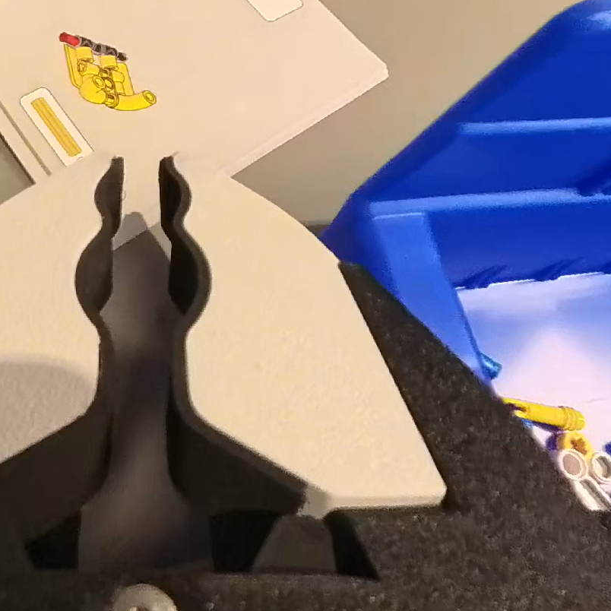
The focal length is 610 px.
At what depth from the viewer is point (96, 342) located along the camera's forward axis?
7.8 centimetres

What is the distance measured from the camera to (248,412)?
0.08 metres

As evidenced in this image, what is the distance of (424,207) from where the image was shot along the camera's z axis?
0.14 m

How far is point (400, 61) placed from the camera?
0.737 ft

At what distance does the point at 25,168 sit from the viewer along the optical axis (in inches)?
6.37

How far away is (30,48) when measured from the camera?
17.1 cm

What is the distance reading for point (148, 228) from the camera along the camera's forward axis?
0.564ft

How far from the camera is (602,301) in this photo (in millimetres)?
214

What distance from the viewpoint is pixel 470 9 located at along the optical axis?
0.802ft
